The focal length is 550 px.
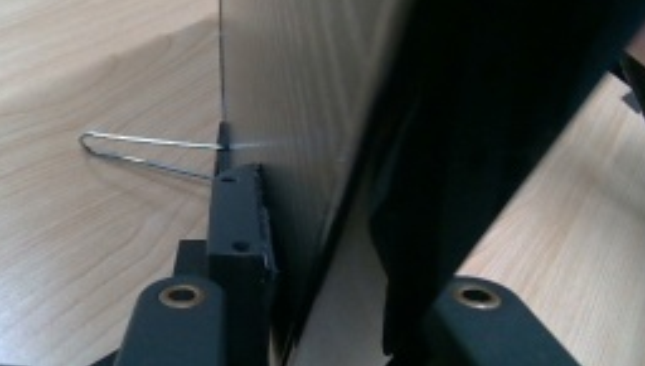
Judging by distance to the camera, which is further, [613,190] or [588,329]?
[613,190]

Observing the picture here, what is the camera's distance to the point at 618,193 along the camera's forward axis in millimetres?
455

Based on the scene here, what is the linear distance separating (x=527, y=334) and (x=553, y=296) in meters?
0.302

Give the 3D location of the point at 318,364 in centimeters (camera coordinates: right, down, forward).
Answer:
(-0.1, 2.6, 7.9)

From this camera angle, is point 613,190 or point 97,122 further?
point 613,190

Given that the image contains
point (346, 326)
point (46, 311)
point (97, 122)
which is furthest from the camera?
point (97, 122)

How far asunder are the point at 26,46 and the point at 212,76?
10.7 centimetres

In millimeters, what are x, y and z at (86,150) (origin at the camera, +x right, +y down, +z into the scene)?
(-118, -17, 261)

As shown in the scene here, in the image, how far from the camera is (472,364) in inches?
2.63

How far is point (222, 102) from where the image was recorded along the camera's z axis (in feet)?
0.944

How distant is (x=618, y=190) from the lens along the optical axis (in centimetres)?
45.6

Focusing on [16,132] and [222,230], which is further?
[16,132]

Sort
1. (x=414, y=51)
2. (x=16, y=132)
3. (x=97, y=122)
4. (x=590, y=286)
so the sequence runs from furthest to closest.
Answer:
(x=590, y=286) > (x=97, y=122) > (x=16, y=132) > (x=414, y=51)

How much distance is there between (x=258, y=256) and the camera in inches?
3.24

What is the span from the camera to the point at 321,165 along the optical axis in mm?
65

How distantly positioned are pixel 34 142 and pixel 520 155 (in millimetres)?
255

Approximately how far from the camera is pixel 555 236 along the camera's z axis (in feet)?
1.268

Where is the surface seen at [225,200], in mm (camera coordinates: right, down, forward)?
(-18, 3, 100)

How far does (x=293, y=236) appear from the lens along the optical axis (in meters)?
0.082

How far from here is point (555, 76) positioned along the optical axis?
4.3 centimetres

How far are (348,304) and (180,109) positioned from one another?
258 mm

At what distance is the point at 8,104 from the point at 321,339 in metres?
0.247

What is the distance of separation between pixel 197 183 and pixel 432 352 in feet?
0.726
